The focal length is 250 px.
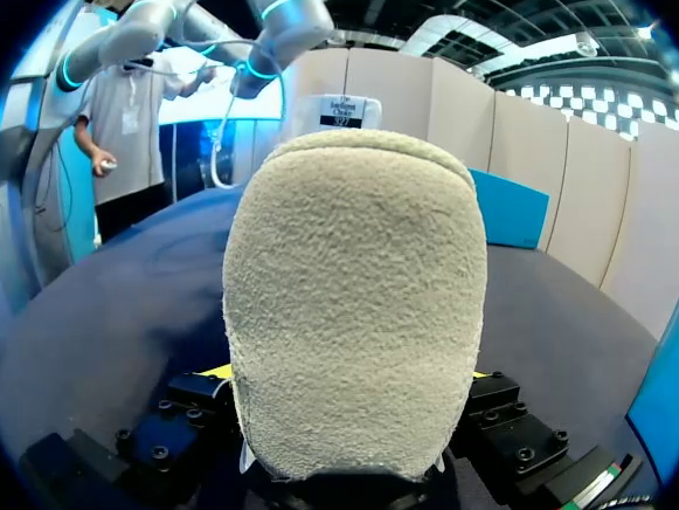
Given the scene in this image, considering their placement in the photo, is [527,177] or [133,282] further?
[527,177]

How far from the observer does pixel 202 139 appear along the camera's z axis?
172.0 cm

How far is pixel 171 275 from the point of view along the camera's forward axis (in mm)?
230

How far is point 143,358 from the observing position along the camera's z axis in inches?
4.73

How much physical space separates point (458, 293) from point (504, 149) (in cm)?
252.9

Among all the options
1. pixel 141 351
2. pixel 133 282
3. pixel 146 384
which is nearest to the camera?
pixel 146 384

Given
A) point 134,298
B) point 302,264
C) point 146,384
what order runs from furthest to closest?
point 134,298
point 146,384
point 302,264

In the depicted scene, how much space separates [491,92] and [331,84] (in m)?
1.507

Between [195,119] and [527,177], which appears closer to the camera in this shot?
[195,119]

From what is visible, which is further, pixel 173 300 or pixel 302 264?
pixel 173 300

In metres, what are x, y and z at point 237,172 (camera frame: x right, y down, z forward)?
(-0.889, -0.733, 1.952)

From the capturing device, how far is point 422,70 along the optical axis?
146.6cm

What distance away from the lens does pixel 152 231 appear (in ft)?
1.209

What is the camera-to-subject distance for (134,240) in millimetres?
319

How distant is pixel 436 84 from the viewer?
147.4cm

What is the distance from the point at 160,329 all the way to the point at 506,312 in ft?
1.069

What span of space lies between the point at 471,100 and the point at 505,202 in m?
1.916

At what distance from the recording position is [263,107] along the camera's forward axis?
159.3 centimetres

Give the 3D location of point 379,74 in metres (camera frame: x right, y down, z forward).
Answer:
(0.302, -1.434, 1.546)

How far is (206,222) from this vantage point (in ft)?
1.369

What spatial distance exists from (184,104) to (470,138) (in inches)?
86.20

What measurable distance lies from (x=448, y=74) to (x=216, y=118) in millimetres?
1827

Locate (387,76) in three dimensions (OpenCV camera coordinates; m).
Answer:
(0.365, -1.412, 1.543)
